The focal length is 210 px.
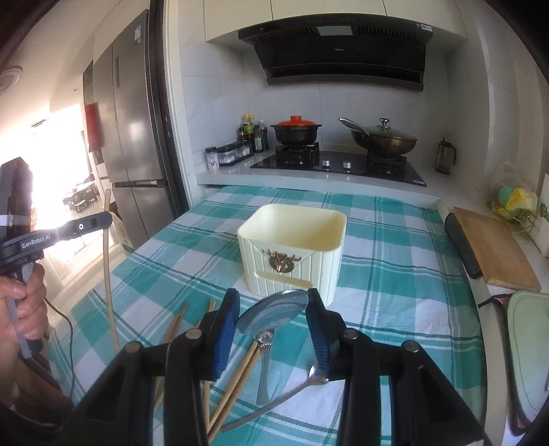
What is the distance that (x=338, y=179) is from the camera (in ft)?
2.328

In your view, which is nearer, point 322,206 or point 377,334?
point 377,334

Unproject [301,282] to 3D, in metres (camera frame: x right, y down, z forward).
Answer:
(0.046, 0.068, 0.314)

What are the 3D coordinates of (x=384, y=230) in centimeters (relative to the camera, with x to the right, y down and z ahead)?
(30.5, -1.9, 51.0)

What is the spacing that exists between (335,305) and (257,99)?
130.6cm

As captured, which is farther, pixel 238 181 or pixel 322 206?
pixel 238 181

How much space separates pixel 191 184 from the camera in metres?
0.922

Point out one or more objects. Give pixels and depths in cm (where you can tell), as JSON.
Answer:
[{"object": "metal spoon", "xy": [275, 310], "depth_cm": 11.4}, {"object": "wooden cutting board", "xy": [494, 247]}, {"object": "black bar", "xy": [462, 244]}, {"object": "holder", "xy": [319, 271], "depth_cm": 28.8}]

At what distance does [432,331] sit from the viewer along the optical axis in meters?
0.250

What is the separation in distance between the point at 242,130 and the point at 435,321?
4.140 feet

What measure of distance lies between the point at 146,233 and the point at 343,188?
135.3 cm

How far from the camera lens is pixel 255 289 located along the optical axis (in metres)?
0.369

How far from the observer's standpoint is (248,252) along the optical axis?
0.324 m

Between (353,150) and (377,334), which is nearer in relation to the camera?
(377,334)

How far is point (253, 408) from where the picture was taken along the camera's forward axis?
205mm

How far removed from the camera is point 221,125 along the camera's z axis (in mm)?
1017

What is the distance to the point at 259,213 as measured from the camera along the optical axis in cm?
39.0

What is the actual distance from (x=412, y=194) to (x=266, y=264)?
587 mm
